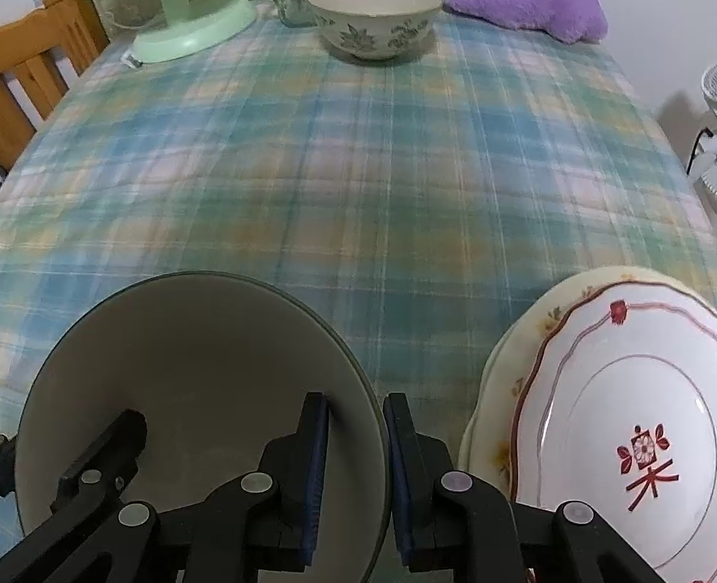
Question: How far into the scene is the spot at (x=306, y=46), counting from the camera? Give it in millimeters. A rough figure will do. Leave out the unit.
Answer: 362

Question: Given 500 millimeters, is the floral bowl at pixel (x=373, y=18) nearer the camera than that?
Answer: yes

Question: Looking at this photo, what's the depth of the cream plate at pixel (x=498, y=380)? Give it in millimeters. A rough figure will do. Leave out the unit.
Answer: 157

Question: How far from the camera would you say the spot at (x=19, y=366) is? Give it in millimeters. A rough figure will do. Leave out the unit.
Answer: 200

